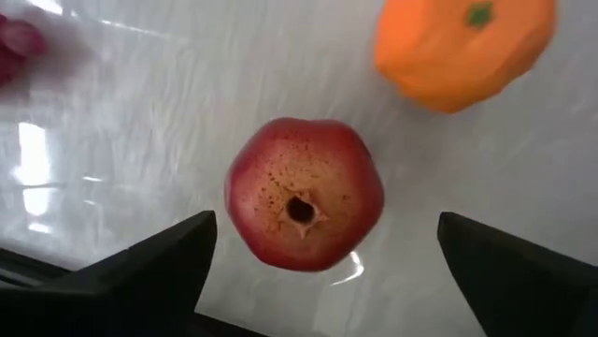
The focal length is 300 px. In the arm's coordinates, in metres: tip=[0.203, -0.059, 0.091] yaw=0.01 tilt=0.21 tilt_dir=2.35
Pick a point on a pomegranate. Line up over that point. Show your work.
Pomegranate: pixel (304, 193)
Spot straight below the gripper: (331, 214)
Error right in the picture ≈ -0.010 m
Error up in the picture ≈ 0.008 m
Picture right, in the arm's axes = (cos(yaw), sin(yaw)) = (cos(0.01), sin(0.01)) = (1.000, 0.010)
Picture up, in the arm's axes = (-sin(yaw), cos(yaw)) = (-0.010, 1.000)
Move = error right × picture right + error up × picture up = -0.010 × (1.000, 0.010) + 0.008 × (-0.010, 1.000) = (-0.010, 0.008) m
Goal = tip + move = (0.203, -0.059) + (-0.010, 0.008) = (0.193, -0.051) m
Length of the move = √((-0.010)² + 0.008²) = 0.013 m
Lined up before the move (within 0.02 m)? 0.013 < 0.02, so yes
